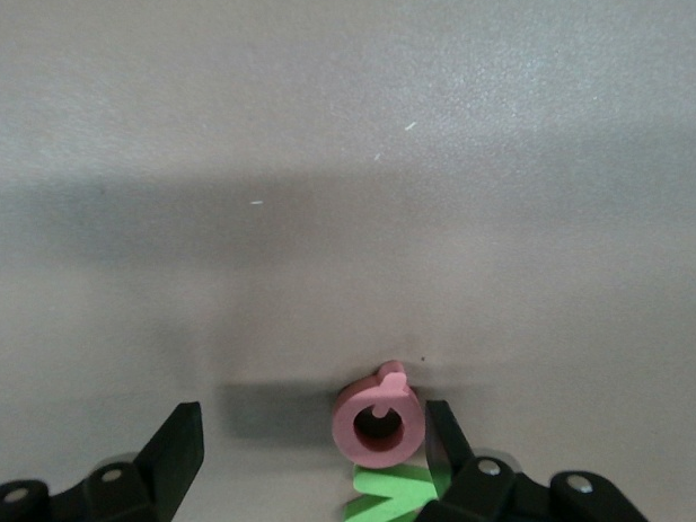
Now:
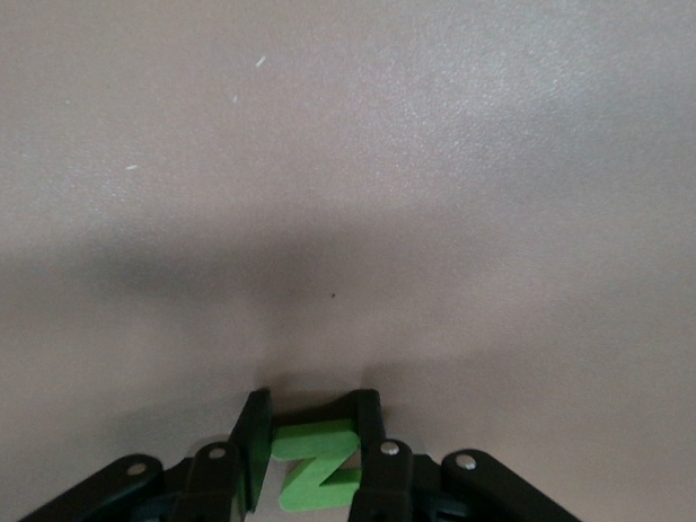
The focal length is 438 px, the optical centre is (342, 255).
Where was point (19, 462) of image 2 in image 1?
[81, 463]
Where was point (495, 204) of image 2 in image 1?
[595, 300]
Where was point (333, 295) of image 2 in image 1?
[427, 357]
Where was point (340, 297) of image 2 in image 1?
[433, 359]
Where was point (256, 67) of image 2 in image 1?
[405, 130]
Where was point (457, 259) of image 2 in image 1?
[549, 343]
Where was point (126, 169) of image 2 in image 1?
[252, 203]
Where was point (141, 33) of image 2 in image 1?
[296, 73]
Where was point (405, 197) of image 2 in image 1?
[516, 279]
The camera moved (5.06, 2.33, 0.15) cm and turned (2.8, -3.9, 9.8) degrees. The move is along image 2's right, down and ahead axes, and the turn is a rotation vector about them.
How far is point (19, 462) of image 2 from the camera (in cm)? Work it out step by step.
In image 1: (81, 463)
Lens distortion: small
Without the rotation = (81, 463) rotated by (-2.8, 3.9, -9.8) degrees = (153, 521)
Parallax in x = 153 - 19 = 134 px
Pixels from centre = 153 - 342 = -189 px
Depth = (focal length · move right - pixels from centre · move ahead) / parallax = (438 · 5.06 - (-189) · 0.15) / 134 = (2216.28 - (-28.35)) / 134 = 2244.63 / 134 = 16.8 cm
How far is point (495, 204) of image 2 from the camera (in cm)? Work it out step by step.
In image 1: (595, 300)
Lens distortion: small
Without the rotation = (595, 300) rotated by (-2.8, 3.9, -9.8) degrees = (644, 276)
Parallax in x = 644 - 495 = 149 px
Pixels from centre = 644 - 342 = 302 px
Depth = (focal length · move right - pixels from centre · move ahead) / parallax = (438 · 5.06 - 302 · 0.15) / 149 = (2216.28 - 45.3) / 149 = 2170.98 / 149 = 14.6 cm
